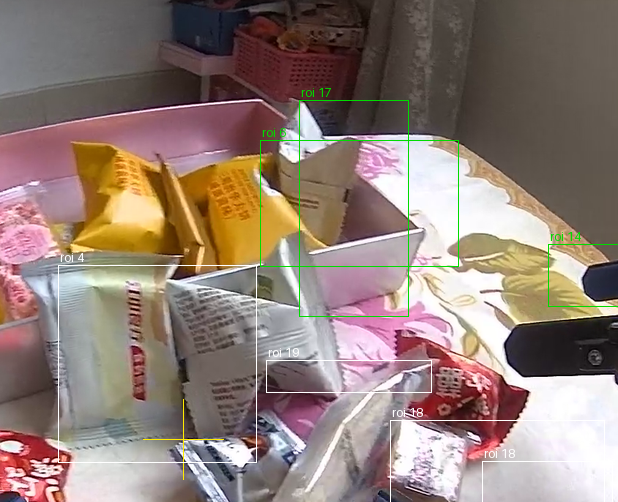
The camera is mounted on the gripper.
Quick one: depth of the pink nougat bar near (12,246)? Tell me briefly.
Close to 23 cm.
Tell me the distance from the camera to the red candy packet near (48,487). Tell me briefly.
16 cm from the camera.
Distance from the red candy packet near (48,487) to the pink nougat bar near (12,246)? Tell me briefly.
Around 12 cm.
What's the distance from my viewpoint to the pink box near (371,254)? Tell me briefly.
Around 30 cm.
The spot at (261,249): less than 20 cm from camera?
nope
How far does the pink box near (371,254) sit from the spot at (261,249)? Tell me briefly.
Looks like 6 cm.
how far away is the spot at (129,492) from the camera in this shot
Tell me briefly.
I'd estimate 20 cm.
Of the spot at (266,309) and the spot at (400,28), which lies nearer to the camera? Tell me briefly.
That's the spot at (266,309).
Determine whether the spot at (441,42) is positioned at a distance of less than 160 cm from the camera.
yep
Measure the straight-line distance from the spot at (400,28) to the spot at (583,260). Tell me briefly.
About 60 cm.
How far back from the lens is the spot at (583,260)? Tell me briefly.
About 45 cm from the camera.
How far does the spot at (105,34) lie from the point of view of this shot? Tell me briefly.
Roughly 113 cm from the viewpoint.
